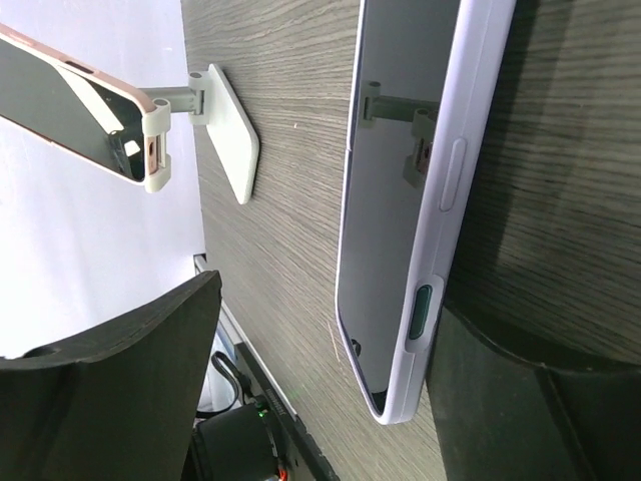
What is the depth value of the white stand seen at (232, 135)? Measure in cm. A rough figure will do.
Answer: 29 centimeters from the camera.
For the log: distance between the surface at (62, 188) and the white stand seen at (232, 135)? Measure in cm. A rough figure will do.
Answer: My estimate is 30 centimeters.
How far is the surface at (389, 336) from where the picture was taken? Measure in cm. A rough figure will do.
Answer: Looks like 12 centimeters.
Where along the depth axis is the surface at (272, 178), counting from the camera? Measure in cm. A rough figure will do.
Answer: 26 centimeters.
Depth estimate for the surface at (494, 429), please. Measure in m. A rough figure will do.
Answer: It's about 0.08 meters away.
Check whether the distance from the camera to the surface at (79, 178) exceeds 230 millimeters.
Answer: yes
